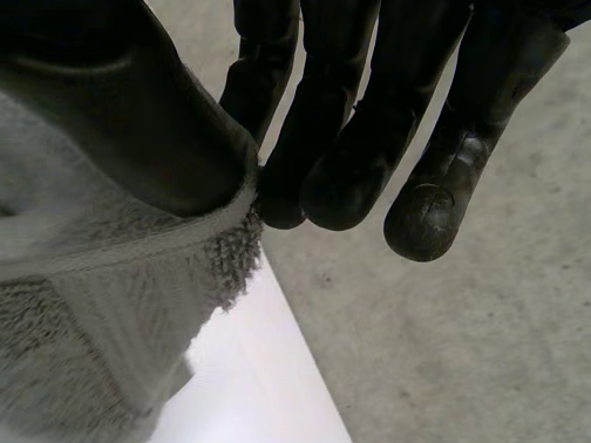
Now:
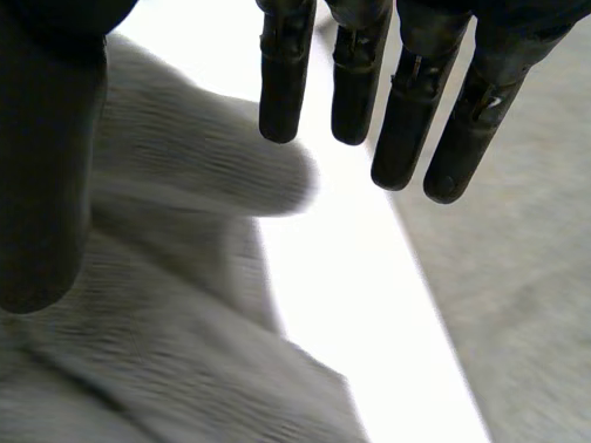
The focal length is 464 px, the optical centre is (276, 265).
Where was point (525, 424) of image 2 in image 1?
[298, 262]
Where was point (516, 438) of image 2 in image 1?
[293, 274]
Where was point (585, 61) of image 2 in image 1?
out of view
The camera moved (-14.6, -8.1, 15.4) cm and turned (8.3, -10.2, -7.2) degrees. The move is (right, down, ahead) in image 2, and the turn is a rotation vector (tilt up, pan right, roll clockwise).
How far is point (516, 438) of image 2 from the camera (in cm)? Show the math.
Match in image 1: (293, 274)
Lens distortion: small
Without the rotation = (293, 274) rotated by (-8.3, 10.2, 7.2) degrees = (372, 350)
Parallax in x = 372 − 516 = -144 px
Pixels from centre = 372 − 276 = 96 px
Depth = (focal length × move right − pixels from centre × move ahead) / parallax = (464 × (-14.6) − 96 × 15.4) / (-144) = (-6774.4 − 1478.4) / (-144) = -8252.8 / (-144) = 57.3 cm
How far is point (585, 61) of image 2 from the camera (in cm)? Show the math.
Match in image 1: out of view, so can't triangulate
Depth ≈ 58.7 cm
